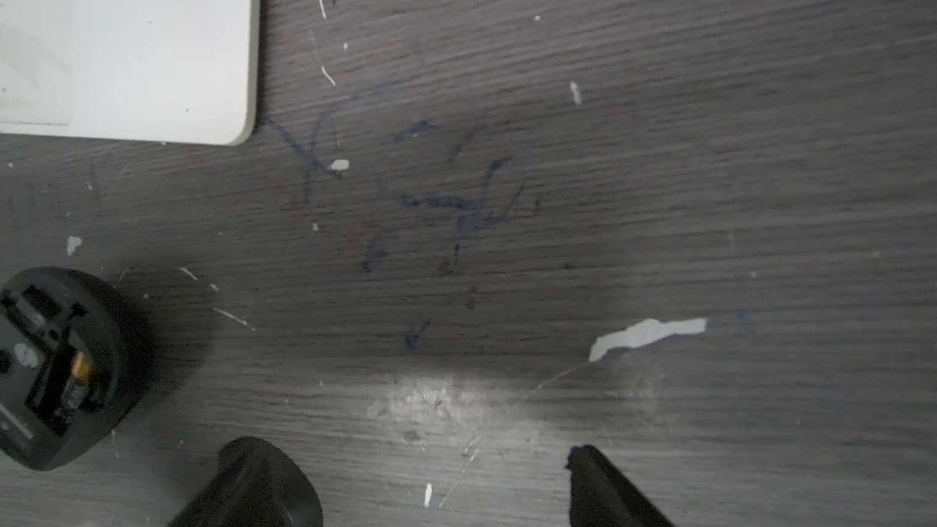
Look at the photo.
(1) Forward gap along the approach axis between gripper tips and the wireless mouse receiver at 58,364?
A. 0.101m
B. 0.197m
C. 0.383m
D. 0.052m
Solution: D
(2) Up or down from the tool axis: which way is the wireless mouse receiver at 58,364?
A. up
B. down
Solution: B
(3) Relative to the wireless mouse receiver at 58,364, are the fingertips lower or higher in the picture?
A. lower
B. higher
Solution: A
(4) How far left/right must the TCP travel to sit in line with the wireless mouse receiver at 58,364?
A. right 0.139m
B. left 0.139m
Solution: B
